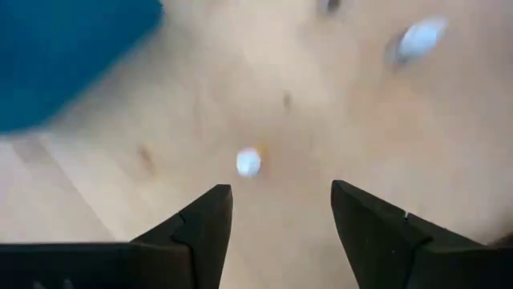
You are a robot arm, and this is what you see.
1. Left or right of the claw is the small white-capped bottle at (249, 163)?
Left
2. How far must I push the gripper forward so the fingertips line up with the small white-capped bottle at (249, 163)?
96 mm
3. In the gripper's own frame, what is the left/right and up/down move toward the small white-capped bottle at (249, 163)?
Left: 19 mm and down: 32 mm
